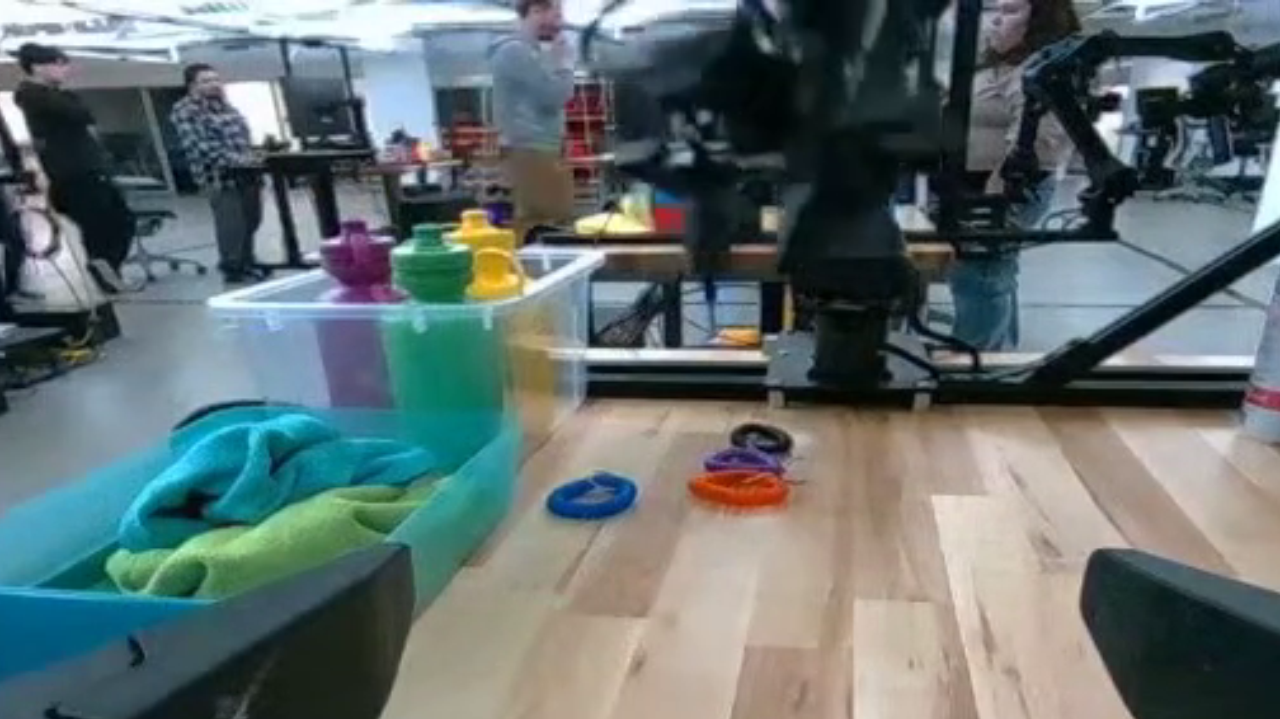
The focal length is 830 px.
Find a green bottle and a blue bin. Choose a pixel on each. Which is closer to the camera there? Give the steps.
Green bottle: pixel (443, 334), depth ≈ 57.6 cm
Blue bin: pixel (36, 550), depth ≈ 44.5 cm
Depths: 44.5 < 57.6
Closer: blue bin
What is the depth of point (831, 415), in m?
0.732
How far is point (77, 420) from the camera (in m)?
2.888
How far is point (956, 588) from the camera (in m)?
0.465
